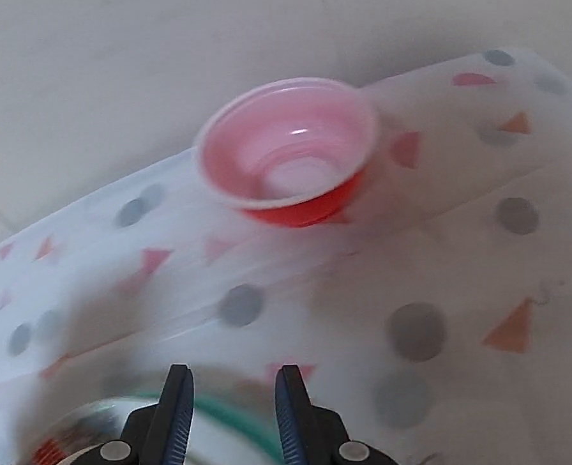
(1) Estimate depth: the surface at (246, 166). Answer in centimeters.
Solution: 28.3 cm
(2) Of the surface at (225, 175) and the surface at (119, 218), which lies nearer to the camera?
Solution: the surface at (225, 175)
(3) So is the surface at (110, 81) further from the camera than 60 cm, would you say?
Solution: no
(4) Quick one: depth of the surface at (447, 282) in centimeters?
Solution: 20.4 cm
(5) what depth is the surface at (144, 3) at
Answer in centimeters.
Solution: 26.1 cm
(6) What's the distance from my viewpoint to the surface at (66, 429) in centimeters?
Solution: 17.1 cm
